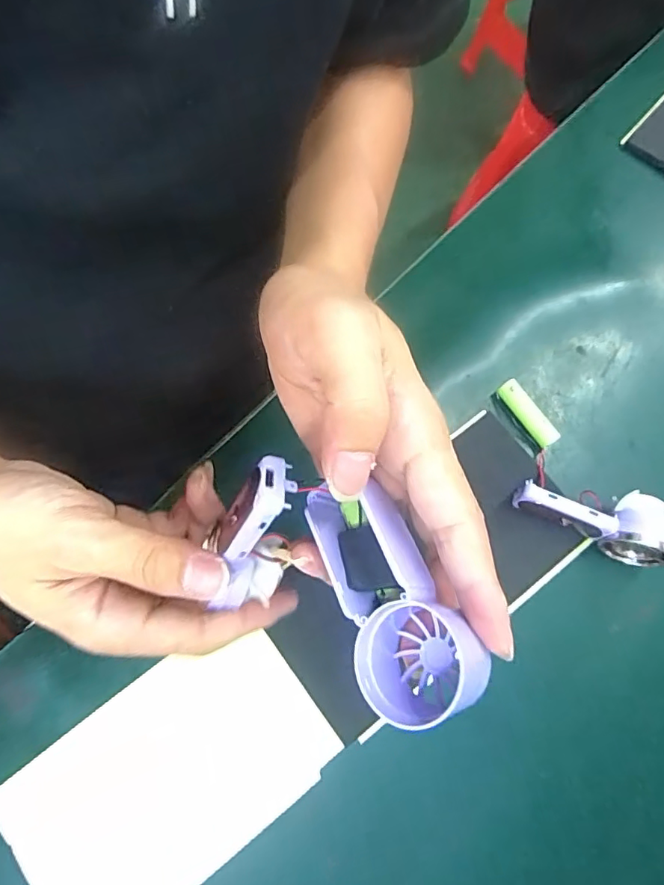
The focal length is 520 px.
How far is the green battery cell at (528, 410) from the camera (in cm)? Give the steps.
Opposite edges: (502, 384), (552, 444)
Physical size ≈ 5.3 cm
Apparent size = √((552 - 502)² + (444 - 384)²) = 78 px
Distance = focal length × physical size / apparent size = 520 × 5.3 / 78 = 35.3 cm
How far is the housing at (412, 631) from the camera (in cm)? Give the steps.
Opposite edges: (311, 491), (453, 716)
Physical size ≈ 10.1 cm
Apparent size = √((453 - 311)² + (716 - 491)²) = 266 px
Distance = focal length × physical size / apparent size = 520 × 10.1 / 266 = 19.7 cm
